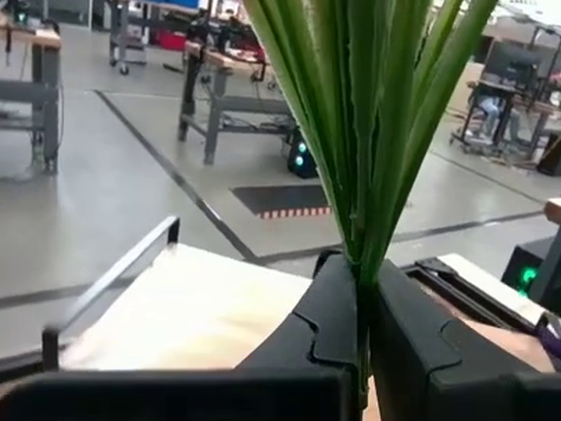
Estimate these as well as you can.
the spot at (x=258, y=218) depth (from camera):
2.9 m
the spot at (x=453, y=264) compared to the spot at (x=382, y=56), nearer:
the spot at (x=382, y=56)
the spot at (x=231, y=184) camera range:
3.4 m
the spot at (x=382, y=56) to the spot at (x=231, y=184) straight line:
3.3 m
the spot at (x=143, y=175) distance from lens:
3.2 m
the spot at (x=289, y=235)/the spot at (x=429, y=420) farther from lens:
the spot at (x=289, y=235)
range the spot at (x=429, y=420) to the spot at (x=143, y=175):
3.3 m
